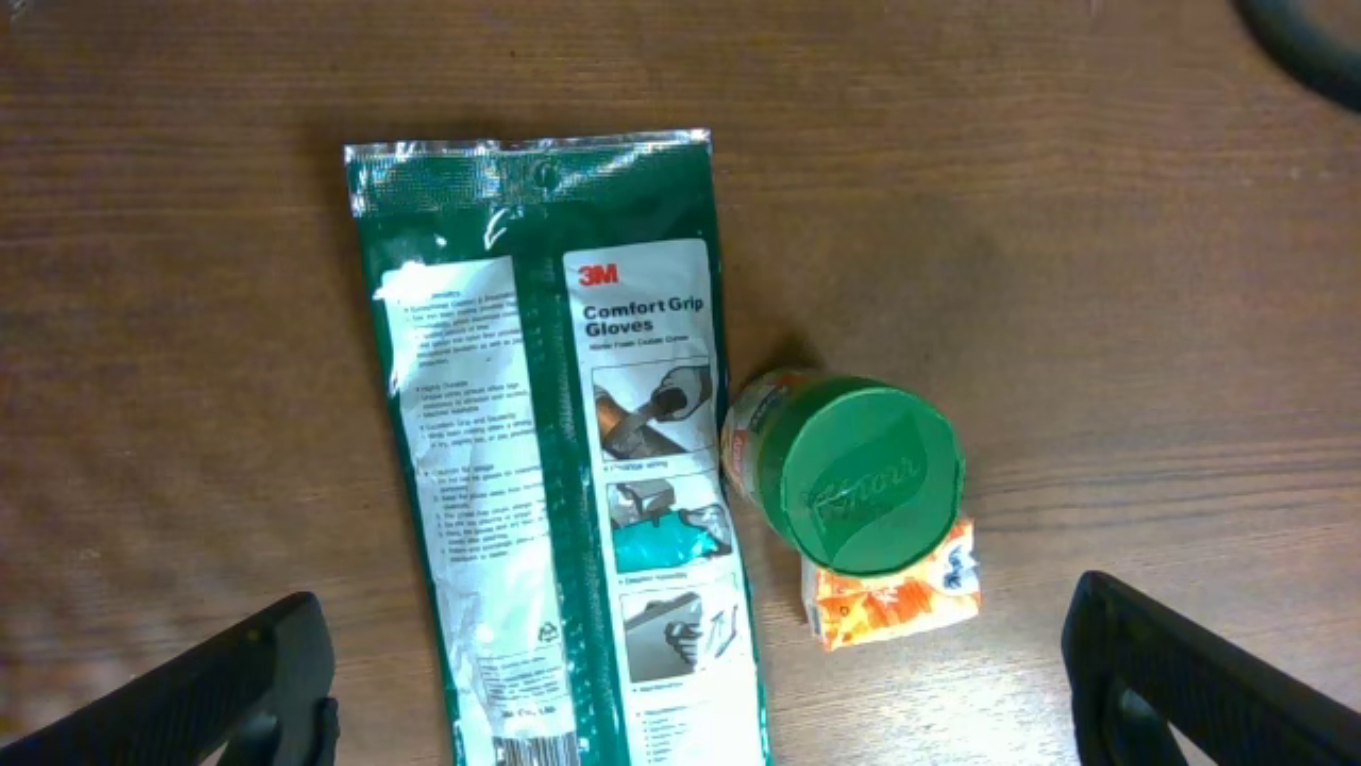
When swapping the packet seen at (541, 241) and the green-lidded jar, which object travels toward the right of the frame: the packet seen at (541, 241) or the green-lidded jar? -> The packet.
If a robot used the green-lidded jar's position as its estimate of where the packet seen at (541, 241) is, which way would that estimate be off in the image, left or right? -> Right.
